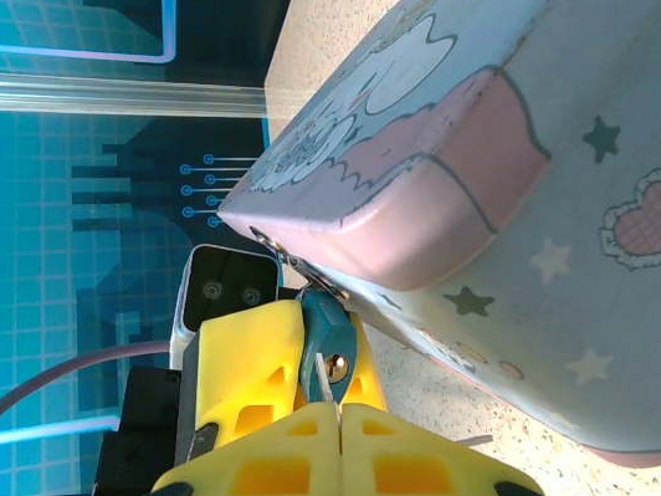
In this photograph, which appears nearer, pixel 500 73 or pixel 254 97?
pixel 500 73

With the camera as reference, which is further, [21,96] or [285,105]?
[21,96]

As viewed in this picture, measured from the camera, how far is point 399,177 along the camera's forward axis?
2.44 inches

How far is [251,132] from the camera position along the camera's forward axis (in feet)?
2.809

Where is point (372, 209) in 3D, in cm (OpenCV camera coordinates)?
(0.5, -0.5, 6.4)

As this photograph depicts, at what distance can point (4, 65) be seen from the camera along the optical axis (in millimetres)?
706

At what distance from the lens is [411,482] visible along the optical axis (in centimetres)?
7.3

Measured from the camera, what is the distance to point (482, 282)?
0.070m

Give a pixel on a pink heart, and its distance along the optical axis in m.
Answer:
(646, 221), 0.073 m

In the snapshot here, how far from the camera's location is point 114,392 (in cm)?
70.0

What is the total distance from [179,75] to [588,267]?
0.816 meters

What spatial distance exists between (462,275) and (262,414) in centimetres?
8.6

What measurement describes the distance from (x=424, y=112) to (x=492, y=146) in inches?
0.47

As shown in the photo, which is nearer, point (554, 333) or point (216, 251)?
point (554, 333)

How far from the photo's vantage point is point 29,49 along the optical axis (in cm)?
67.8

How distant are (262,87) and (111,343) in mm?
484

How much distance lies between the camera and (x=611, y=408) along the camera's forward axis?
0.081 metres

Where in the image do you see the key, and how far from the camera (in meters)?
[333, 371], 0.125 meters

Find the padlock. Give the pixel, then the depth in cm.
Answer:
(324, 341), 12.2 cm

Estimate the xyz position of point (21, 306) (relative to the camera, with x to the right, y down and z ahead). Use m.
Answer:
(-0.439, 0.083, 0.690)
